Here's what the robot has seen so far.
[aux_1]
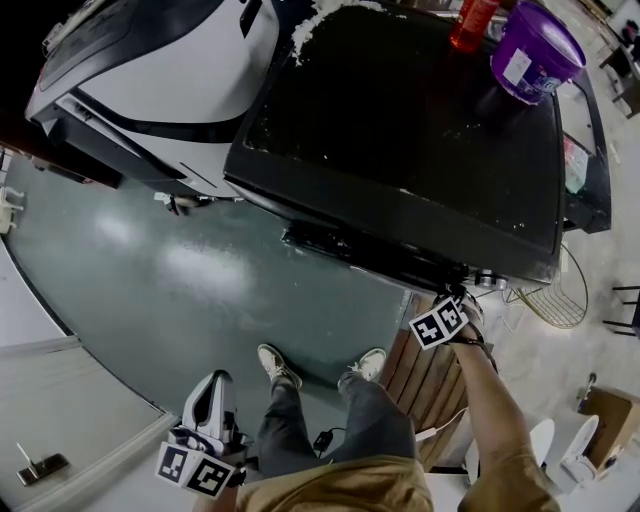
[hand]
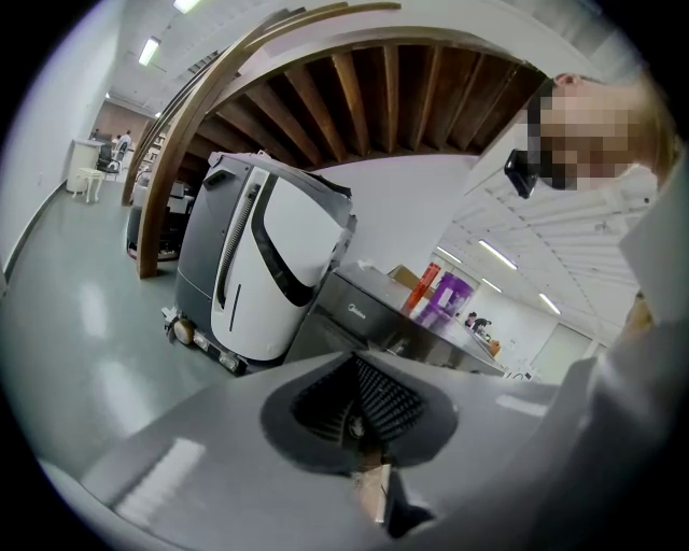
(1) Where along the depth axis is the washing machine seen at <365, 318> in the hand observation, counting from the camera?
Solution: 14.5 inches
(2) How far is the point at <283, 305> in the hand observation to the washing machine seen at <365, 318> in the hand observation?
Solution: 15.2 inches
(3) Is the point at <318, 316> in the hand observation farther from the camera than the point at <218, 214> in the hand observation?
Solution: no
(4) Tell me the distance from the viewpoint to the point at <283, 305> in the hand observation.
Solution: 23.9 inches
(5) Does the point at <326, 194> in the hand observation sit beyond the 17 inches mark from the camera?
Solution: yes
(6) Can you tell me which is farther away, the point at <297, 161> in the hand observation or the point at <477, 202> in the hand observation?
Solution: the point at <477, 202> in the hand observation
